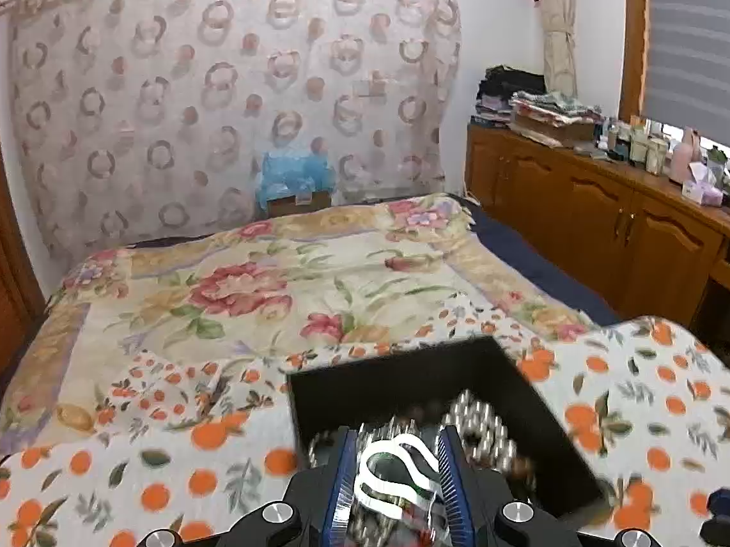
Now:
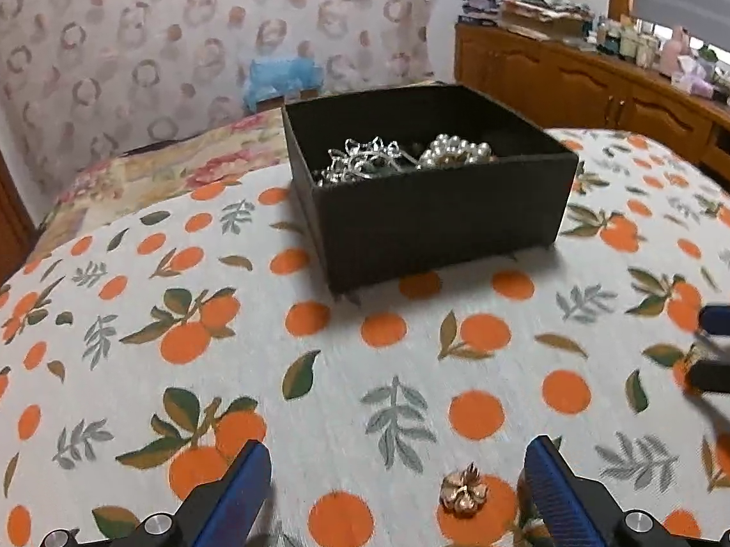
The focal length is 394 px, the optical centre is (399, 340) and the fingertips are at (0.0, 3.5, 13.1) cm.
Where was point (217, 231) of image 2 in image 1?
[223, 505]
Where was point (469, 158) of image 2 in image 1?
[496, 462]
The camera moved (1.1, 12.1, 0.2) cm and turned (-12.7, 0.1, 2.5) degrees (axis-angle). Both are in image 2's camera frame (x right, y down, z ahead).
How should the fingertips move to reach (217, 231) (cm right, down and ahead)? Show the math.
Match in image 1: (223, 505)
Lens distortion: too large to triangulate
Estimated depth ≈ 21.6 cm
Right of the camera ≈ -11.1 cm
Down from the camera ≈ -6.6 cm
From the fingertips = (right, down, depth) − fingertips = (-11.1, -6.6, 21.6) − (0.0, 3.5, 13.1) = (-11.1, -10.1, 8.5) cm
Between the fingers? no
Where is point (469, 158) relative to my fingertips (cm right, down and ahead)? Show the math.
Match in image 1: (496, 462)
Lens distortion: too large to triangulate
Estimated depth ≈ 19.8 cm
Right of the camera ≈ 3.9 cm
Down from the camera ≈ -10.0 cm
From the fingertips = (right, down, depth) − fingertips = (3.9, -10.0, 19.8) − (0.0, 3.5, 13.1) = (3.9, -13.5, 6.7) cm
Between the fingers? no
